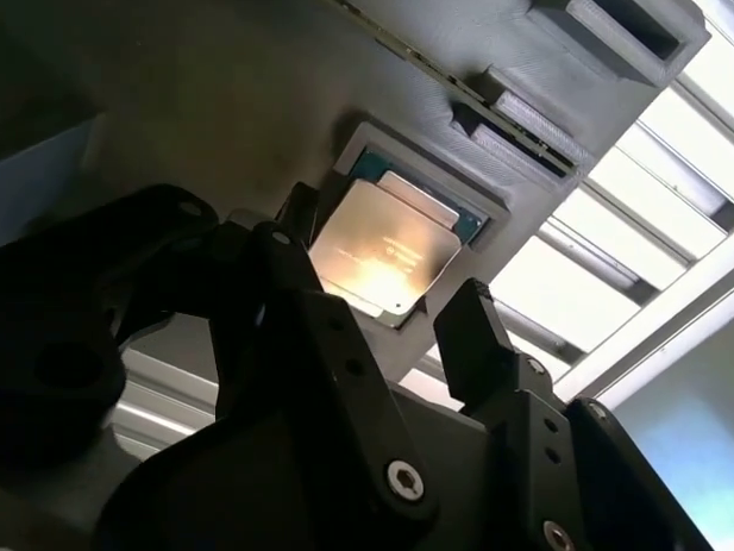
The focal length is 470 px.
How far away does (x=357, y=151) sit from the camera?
0.14 meters

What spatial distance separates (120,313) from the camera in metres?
0.09

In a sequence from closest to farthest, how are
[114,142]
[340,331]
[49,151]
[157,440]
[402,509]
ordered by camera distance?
[402,509]
[340,331]
[49,151]
[114,142]
[157,440]

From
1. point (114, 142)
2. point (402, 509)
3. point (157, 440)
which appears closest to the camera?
point (402, 509)

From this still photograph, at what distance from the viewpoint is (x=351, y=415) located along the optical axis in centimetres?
6.8

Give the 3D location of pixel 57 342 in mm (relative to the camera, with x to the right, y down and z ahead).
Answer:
(-41, 9, 62)

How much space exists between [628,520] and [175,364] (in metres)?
0.17

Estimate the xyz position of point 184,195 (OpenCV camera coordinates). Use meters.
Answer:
(-0.042, -0.018, 0.107)

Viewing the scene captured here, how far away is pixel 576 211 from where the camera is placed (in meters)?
0.17

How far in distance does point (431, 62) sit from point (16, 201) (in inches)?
4.71

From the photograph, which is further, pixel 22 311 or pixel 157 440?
pixel 157 440

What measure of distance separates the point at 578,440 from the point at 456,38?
4.36 inches

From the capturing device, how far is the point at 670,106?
0.15m

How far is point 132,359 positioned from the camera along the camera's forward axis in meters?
0.20

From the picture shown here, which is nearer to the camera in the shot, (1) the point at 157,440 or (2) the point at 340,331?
(2) the point at 340,331

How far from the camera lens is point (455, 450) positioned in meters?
0.08

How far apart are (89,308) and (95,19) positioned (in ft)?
0.34

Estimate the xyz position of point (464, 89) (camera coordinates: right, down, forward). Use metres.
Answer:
(0.027, -0.052, 0.132)

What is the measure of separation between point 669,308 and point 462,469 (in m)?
0.16

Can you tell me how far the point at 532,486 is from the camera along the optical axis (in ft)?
0.24

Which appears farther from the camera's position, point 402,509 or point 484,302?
point 484,302

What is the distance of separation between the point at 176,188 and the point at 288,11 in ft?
0.20

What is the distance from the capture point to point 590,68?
137mm
